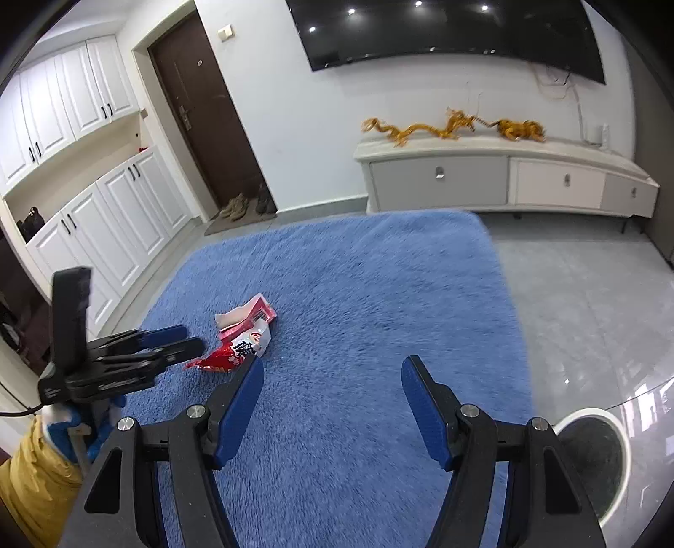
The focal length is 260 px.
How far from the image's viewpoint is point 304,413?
0.645 feet

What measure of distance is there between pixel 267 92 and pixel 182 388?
1.248 meters

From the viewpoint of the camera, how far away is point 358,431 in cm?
17.5

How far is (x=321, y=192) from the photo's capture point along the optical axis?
4.174 feet

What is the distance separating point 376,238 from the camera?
13.17 inches

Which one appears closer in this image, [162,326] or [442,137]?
[162,326]

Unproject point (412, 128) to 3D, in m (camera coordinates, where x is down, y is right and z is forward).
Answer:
(-0.661, 0.326, 0.866)

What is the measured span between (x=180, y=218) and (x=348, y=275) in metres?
2.171

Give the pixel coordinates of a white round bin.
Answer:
(598, 460)

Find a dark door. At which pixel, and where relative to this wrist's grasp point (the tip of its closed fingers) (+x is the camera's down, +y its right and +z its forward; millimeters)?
(202, 118), offset (-1380, -1009, 1370)

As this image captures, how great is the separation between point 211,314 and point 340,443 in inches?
9.76

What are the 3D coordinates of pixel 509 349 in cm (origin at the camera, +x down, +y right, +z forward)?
(4.9, 15.1, 17.9)

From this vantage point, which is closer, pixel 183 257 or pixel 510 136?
pixel 510 136

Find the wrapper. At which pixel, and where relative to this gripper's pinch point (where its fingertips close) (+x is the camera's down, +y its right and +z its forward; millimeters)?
[240,337], offset (9, -91, 112)

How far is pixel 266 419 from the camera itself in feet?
0.656

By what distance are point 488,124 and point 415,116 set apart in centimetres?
32.2

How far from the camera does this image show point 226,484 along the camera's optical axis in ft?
0.526

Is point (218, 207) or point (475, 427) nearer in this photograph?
point (475, 427)

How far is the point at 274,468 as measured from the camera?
0.166 m

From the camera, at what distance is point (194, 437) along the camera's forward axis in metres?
0.062
